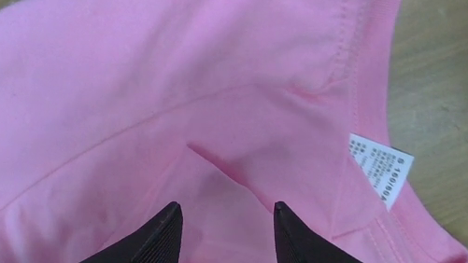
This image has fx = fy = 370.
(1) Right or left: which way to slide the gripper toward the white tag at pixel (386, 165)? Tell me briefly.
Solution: Confirmed: right.
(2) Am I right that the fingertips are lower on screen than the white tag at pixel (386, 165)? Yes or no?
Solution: Yes.
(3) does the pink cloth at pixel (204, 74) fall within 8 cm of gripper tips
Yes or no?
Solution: Yes.
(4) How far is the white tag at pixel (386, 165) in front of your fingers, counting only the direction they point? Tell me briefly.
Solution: About 3.1 cm.
